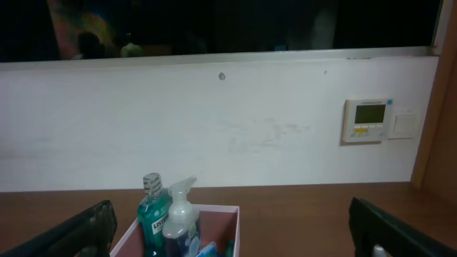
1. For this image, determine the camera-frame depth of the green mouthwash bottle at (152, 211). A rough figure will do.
roughly 41 cm
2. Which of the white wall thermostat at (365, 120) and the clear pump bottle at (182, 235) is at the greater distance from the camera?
the white wall thermostat
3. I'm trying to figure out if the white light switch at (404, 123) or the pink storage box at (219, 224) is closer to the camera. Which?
the pink storage box
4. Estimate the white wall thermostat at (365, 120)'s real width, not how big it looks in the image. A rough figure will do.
roughly 13 cm
